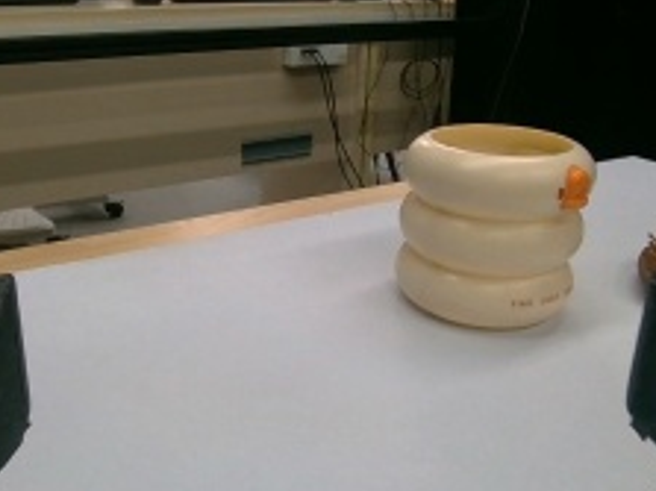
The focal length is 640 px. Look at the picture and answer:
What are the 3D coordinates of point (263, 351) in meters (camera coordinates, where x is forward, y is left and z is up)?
(0.340, 0.035, -0.057)

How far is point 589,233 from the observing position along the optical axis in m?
0.53

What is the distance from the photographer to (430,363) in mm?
339

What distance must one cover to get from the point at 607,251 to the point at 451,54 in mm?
1519

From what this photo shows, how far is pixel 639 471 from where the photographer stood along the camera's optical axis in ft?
0.89

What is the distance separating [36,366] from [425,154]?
0.23 m

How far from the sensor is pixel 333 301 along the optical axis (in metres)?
0.40

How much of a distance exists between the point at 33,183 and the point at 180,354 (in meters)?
1.25

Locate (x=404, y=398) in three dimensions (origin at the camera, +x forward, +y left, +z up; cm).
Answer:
(30.8, -3.6, -7.3)

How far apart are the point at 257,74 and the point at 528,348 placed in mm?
1366

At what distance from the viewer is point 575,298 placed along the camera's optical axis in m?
0.42

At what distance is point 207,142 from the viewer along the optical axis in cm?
160.4

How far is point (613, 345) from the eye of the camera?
0.37 metres

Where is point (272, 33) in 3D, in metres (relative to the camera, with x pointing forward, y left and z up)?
(1.236, 0.110, 0.408)

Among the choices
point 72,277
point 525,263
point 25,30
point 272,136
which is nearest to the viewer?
point 525,263

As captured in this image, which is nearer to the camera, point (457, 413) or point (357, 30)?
point (457, 413)

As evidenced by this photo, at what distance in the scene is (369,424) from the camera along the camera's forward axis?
0.944ft

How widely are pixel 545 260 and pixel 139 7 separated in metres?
1.31

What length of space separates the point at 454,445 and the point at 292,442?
0.07m

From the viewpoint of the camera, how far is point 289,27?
1.24m

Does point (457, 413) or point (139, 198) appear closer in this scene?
point (457, 413)

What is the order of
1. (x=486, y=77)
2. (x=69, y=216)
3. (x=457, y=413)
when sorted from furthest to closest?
(x=69, y=216)
(x=486, y=77)
(x=457, y=413)
